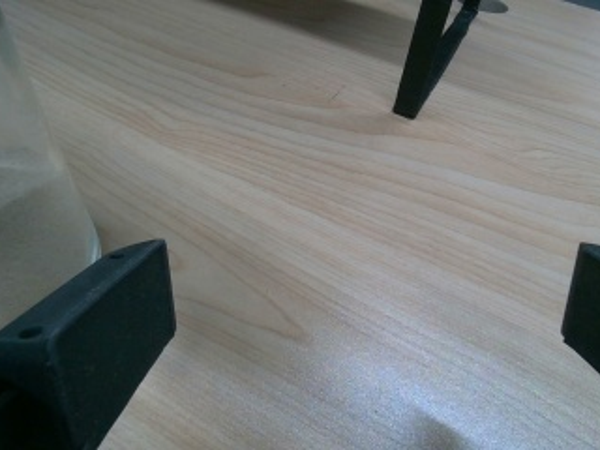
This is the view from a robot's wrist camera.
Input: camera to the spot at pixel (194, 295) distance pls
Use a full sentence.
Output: From the look of it, the spot at pixel (194, 295) is 119 millimeters from the camera.
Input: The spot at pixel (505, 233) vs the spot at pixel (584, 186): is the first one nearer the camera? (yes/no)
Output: Yes.
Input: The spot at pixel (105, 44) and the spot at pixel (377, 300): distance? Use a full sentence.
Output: Measured in 3D, the distance from the spot at pixel (105, 44) to the spot at pixel (377, 300) is 193 millimeters.
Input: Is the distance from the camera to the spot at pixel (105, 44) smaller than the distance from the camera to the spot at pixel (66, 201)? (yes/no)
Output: No.
